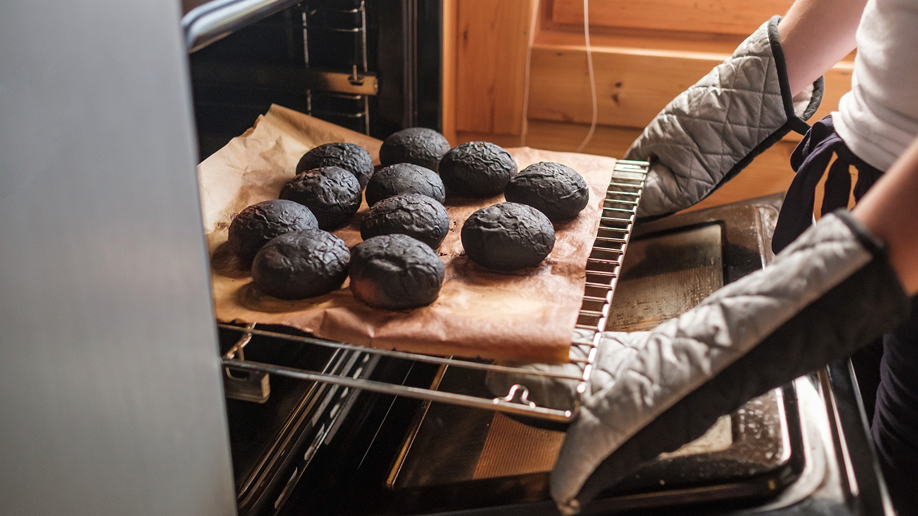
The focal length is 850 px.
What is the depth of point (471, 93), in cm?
119.9
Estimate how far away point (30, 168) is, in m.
0.456
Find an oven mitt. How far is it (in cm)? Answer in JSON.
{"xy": [720, 124], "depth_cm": 89.8}
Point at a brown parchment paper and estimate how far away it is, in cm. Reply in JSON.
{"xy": [466, 289], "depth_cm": 75.2}
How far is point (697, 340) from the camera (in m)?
0.563
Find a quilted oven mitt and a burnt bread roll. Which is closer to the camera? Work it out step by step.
Quilted oven mitt: pixel (720, 354), depth ≈ 54.9 cm
Burnt bread roll: pixel (301, 265), depth ≈ 71.6 cm
Compare the depths: 54.9 < 71.6
Answer: quilted oven mitt
